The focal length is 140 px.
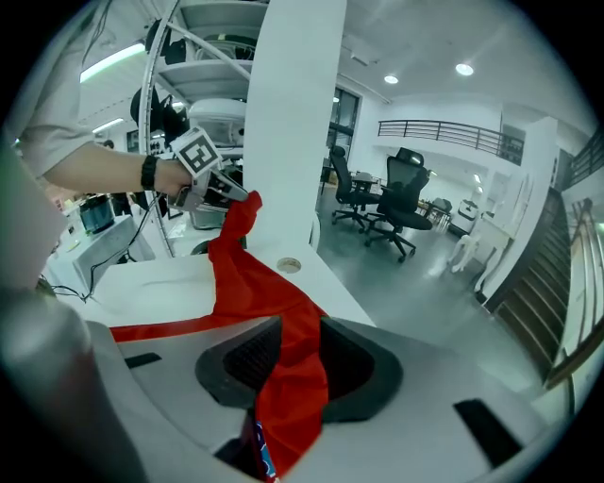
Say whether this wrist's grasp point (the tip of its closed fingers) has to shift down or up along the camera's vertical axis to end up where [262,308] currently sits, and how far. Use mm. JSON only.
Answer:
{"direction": "down", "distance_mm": 48}

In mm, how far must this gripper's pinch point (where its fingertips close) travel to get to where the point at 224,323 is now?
147

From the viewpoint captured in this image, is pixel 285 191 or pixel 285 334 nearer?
pixel 285 334

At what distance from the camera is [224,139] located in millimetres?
497

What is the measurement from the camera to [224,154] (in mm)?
500

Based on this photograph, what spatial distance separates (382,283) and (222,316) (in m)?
1.209

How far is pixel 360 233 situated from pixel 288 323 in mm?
1808

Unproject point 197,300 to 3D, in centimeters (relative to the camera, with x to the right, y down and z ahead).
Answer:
(-19.1, 10.0, 21.9)

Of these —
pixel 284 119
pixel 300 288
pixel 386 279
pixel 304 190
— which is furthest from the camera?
pixel 386 279

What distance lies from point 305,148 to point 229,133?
39.5cm

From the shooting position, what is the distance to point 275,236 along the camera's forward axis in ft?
1.747

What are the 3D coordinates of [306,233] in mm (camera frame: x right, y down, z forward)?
(18, -50, 571)

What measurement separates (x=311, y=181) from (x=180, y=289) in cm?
47.4

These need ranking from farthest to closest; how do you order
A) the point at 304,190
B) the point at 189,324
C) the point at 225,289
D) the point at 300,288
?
the point at 304,190 → the point at 300,288 → the point at 225,289 → the point at 189,324

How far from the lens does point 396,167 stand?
1.343m

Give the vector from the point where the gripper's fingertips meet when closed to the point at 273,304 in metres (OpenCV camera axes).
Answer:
(-0.041, 0.045, 0.121)

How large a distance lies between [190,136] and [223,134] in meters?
0.468

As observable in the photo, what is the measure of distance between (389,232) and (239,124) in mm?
1737

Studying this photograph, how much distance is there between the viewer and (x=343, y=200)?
1889 mm

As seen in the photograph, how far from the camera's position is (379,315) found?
0.827m

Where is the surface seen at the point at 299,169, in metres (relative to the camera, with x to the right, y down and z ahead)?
(-0.006, -0.247, 0.427)

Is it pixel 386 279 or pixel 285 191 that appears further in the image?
pixel 386 279

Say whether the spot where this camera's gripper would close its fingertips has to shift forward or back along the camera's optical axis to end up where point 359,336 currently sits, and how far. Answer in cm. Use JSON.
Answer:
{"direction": "back", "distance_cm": 3.9}

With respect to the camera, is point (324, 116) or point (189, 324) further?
point (324, 116)

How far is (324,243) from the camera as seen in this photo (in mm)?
1505

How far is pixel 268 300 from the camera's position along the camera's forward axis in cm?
23.3

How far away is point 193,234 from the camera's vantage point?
690 millimetres
